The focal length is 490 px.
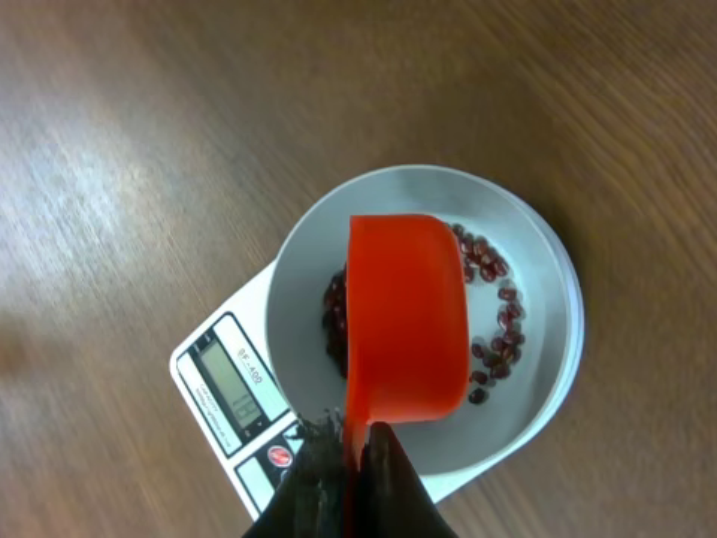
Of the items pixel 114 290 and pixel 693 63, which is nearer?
pixel 693 63

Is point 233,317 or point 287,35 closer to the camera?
point 233,317

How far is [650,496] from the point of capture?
22.9 cm

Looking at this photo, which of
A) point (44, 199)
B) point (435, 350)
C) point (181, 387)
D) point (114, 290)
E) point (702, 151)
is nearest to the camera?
point (435, 350)

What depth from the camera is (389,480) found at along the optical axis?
0.068 meters

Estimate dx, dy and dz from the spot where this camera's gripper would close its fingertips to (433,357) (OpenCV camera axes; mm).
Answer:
(15, -17, 3)

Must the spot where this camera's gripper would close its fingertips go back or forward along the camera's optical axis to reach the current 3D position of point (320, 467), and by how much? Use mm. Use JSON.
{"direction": "back", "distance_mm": 23}

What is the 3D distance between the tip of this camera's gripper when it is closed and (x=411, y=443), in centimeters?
11.9

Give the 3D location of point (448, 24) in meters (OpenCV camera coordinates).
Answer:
(0.053, -0.144, 0.284)

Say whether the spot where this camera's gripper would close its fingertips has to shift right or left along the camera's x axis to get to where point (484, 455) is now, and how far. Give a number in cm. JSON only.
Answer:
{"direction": "right", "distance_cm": 4.6}

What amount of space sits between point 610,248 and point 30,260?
0.394 metres

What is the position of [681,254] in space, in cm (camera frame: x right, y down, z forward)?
(15.9, -0.7, 23.6)

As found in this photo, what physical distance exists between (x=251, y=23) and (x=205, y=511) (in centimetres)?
31.8

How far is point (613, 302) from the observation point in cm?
24.3

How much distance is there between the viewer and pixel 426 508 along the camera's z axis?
0.061 meters

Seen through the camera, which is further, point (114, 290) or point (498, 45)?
point (114, 290)

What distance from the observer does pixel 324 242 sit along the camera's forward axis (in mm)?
221

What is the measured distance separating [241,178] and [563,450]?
245 millimetres

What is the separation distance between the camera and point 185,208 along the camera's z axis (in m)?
0.326

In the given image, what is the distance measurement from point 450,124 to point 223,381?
19.9 centimetres

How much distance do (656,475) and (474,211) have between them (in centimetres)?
15.6

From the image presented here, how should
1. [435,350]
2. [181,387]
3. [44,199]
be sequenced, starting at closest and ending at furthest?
[435,350] < [181,387] < [44,199]

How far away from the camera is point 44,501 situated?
0.337 meters

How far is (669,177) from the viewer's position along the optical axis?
241 mm

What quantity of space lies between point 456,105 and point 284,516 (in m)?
0.259

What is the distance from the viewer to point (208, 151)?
12.78 inches

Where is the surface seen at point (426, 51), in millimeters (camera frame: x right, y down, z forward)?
(40, -129, 286)
